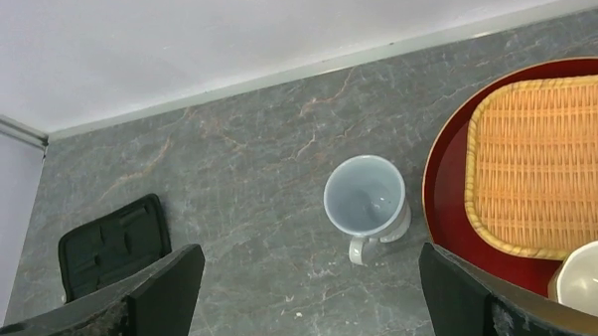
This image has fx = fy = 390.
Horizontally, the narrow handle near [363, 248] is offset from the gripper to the right.
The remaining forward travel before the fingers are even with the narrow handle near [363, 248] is 13.8 centimeters.
